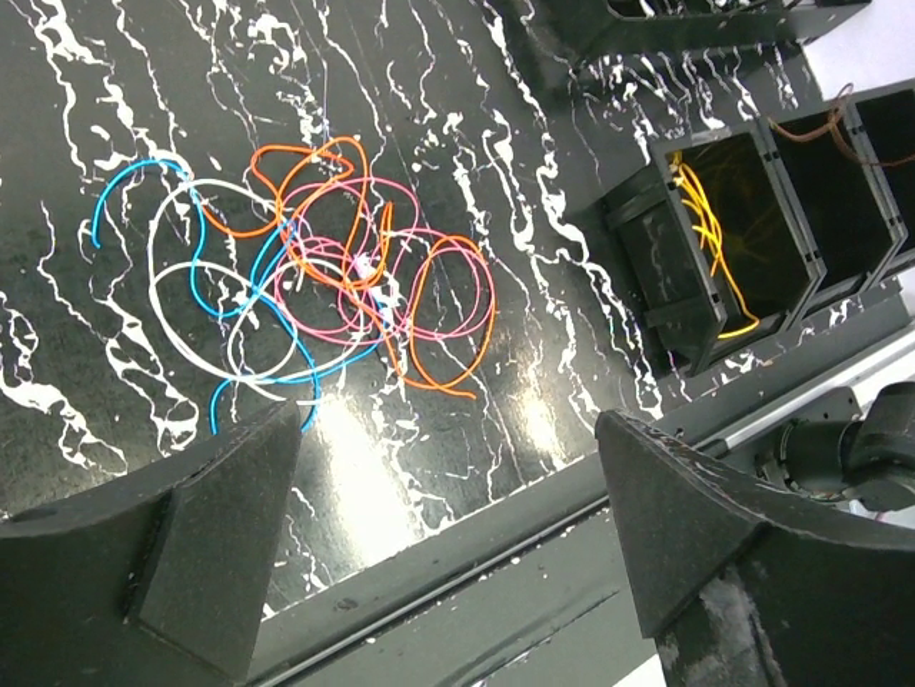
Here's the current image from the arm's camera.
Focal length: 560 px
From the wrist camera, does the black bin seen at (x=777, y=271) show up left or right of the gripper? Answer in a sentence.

Relative to the gripper, the black bin seen at (x=777, y=271) is on the right.

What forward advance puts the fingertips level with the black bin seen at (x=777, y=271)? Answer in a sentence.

Looking down the gripper's axis, the fingertips are behind the black bin seen at (x=777, y=271) by 0.281 metres.

